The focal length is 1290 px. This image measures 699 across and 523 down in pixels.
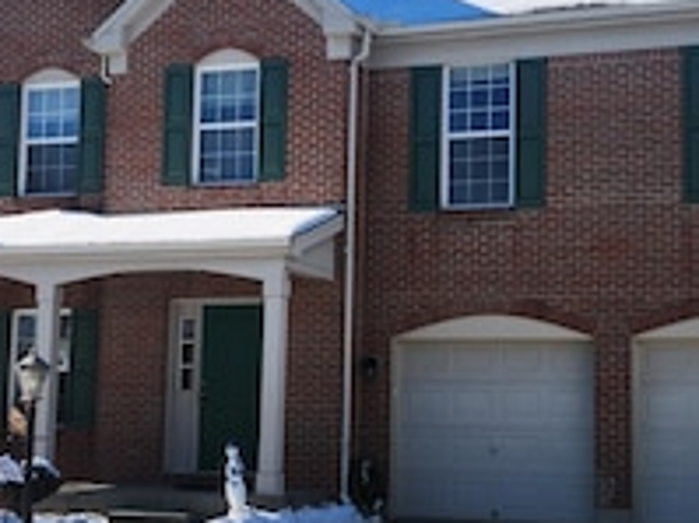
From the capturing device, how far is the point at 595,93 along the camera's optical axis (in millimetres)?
14592

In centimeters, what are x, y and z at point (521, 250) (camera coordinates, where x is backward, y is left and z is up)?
(-1469, -198, 12)

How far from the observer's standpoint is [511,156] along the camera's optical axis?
48.9 ft

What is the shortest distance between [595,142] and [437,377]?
3314 millimetres

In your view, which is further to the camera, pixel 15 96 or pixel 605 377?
pixel 15 96

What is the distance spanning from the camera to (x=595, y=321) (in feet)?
46.9

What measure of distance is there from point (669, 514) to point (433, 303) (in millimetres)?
3543

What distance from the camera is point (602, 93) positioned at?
1456 centimetres

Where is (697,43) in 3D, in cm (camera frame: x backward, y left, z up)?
(-1418, -387, 242)

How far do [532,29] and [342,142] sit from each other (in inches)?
100

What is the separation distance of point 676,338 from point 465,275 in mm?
2489

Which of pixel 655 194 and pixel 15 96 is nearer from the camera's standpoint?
pixel 655 194

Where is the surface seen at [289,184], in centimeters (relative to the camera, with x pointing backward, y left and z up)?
(-1525, 69, 91)

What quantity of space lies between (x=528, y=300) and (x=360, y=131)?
111 inches

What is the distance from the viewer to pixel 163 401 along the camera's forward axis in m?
15.6

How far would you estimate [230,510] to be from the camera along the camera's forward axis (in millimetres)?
13216

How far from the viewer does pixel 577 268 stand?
14460mm

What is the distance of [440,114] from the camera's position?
15188 mm

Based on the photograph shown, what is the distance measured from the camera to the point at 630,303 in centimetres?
1417

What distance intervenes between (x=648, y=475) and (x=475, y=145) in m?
4.27
